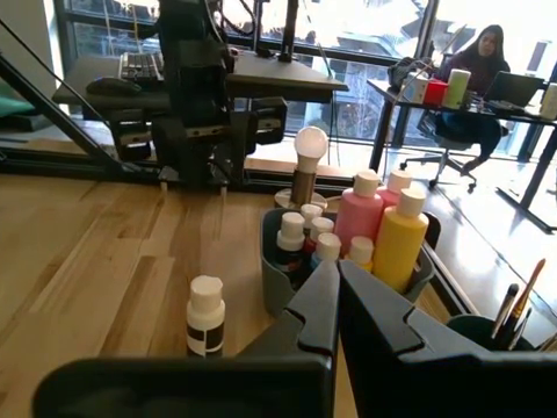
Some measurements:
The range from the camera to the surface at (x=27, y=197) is 625 millimetres.
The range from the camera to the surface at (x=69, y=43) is 3252 millimetres.
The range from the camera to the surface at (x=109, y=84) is 976 millimetres.
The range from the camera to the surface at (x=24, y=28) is 3047 millimetres.
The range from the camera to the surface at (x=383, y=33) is 3294 millimetres.
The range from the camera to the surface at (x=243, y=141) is 394 millimetres.
